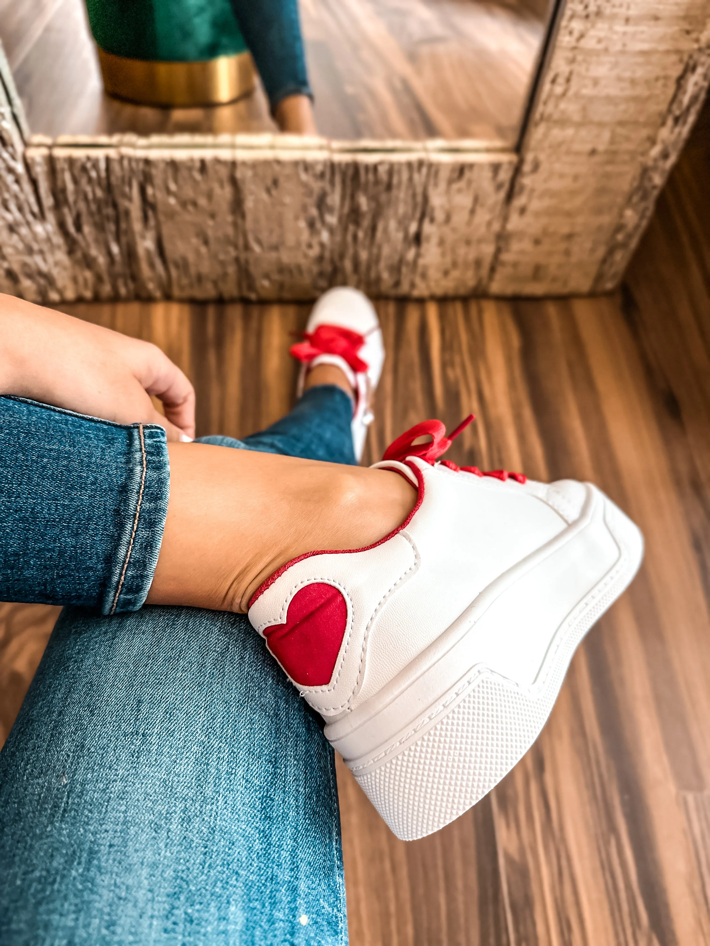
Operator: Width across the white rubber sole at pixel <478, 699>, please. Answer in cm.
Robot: 8.5
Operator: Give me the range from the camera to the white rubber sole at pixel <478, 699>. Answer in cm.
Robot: 50.9
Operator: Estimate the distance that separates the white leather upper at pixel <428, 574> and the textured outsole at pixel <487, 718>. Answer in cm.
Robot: 9.6
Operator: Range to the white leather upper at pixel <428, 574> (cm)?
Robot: 52.0
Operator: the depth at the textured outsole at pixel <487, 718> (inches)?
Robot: 20.1
